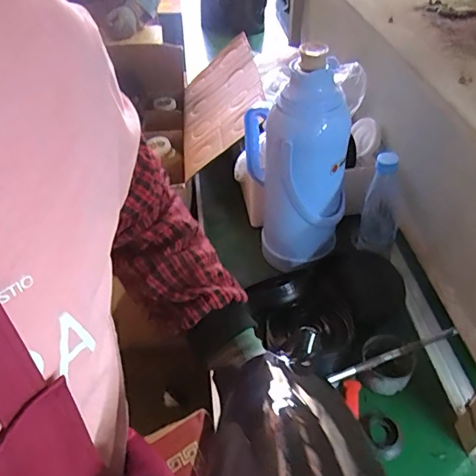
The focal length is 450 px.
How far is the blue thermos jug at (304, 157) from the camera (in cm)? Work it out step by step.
Endpoints: (301, 45), (300, 267)
Actual span: about 35.5 cm
Span in the image = sqrt((301 - 300)^2 + (267 - 45)^2) = 222 px
Distance = focal length * actual span / span in the image = 450 * 35.5 / 222 = 72.0 cm
